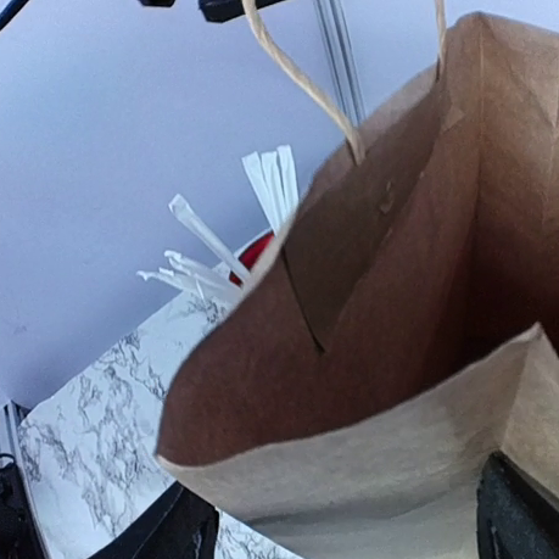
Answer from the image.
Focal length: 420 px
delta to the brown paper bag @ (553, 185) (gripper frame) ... right by 13.1 cm; up by 3.4 cm; forward by 17.3 cm
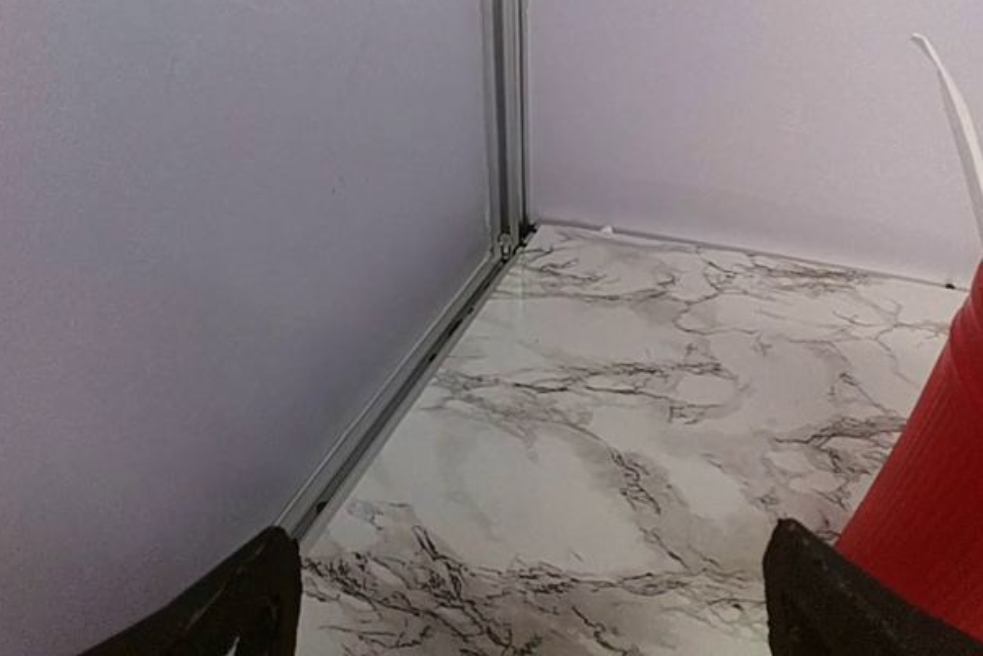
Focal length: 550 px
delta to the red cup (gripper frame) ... right by 11.4 cm; down by 2.1 cm; forward by 1.0 cm
